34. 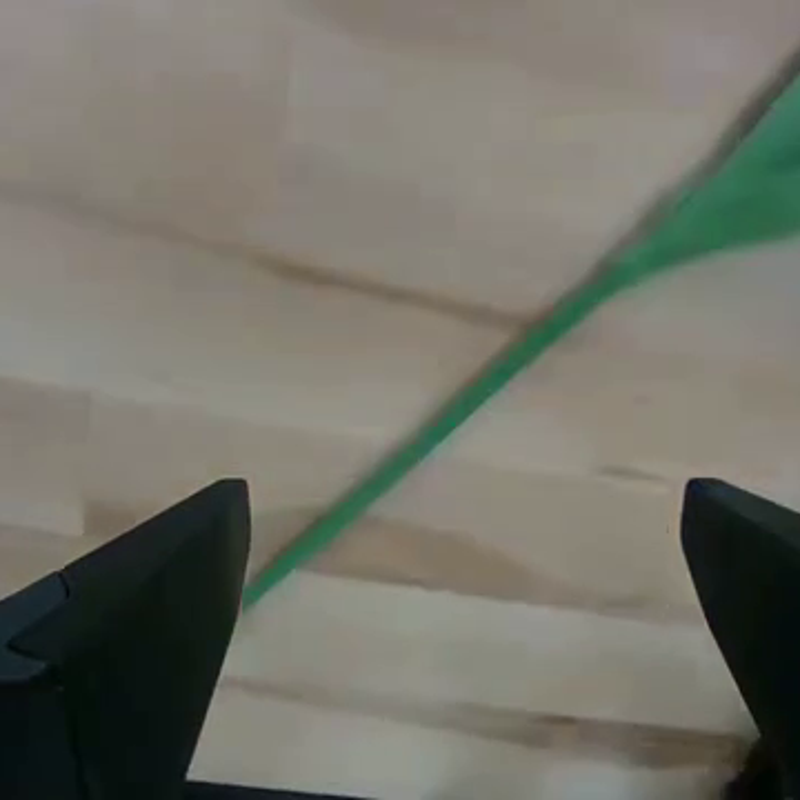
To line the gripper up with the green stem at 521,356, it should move 1.4 cm to the right and 0.4 cm up.
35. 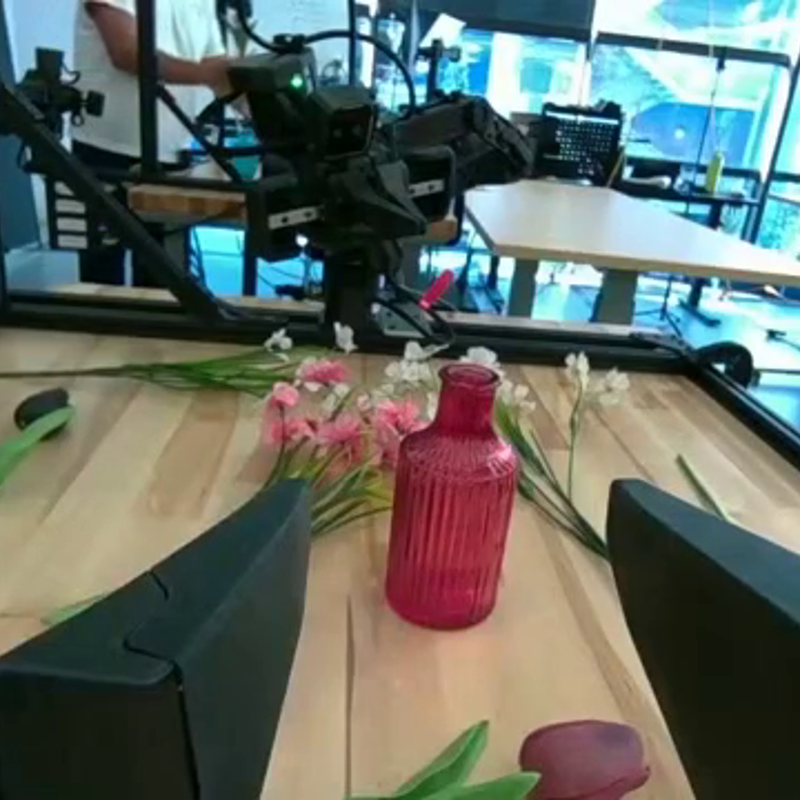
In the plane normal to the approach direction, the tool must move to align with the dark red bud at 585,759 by 5.3 cm to the right and 15.9 cm down.
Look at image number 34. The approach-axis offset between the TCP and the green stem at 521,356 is 6.8 cm.
